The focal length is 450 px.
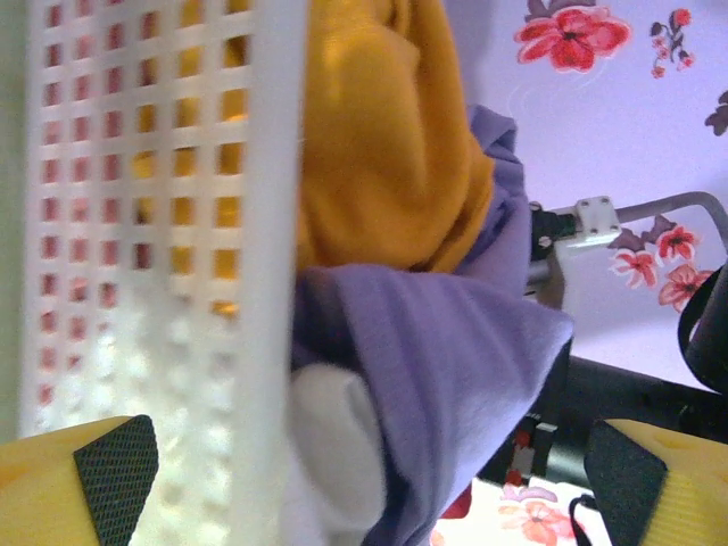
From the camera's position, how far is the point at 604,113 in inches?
19.99

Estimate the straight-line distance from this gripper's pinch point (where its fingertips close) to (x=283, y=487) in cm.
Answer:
3.4

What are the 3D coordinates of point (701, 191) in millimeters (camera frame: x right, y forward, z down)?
(377, 494, -91)

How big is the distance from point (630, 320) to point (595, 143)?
8.39 inches

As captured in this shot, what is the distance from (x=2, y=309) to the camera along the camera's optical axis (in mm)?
134

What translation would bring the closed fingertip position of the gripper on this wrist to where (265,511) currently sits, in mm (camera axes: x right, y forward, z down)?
(-25, 13, 28)

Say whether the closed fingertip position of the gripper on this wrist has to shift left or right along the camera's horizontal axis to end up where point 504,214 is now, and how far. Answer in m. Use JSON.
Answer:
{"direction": "right", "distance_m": 0.057}

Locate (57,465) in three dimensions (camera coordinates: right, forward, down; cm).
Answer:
(-4.8, 6.9, 3.0)

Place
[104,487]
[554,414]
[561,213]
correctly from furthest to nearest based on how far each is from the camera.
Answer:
[561,213] → [554,414] → [104,487]

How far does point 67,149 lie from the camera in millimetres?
139

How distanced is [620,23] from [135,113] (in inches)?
21.85

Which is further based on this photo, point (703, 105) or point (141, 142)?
point (703, 105)

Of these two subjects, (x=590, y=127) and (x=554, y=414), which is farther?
(x=590, y=127)

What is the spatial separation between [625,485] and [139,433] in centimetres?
9.2

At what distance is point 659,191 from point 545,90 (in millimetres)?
174

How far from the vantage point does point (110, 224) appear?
0.437 feet

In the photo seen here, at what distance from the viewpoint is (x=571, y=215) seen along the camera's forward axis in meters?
0.22

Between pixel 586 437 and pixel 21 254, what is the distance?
20.2 cm

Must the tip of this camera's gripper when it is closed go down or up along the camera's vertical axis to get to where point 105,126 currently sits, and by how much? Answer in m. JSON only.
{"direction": "up", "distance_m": 0.074}

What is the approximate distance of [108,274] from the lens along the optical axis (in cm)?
13.4

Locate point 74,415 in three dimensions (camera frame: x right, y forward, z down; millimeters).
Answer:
(-92, 141, 46)

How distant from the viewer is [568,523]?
0.58 metres

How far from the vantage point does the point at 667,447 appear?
2.97 inches

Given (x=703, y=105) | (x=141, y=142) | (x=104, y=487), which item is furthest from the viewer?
(x=703, y=105)

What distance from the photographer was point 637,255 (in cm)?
51.9

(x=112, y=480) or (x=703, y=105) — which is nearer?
(x=112, y=480)

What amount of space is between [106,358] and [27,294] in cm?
3.5
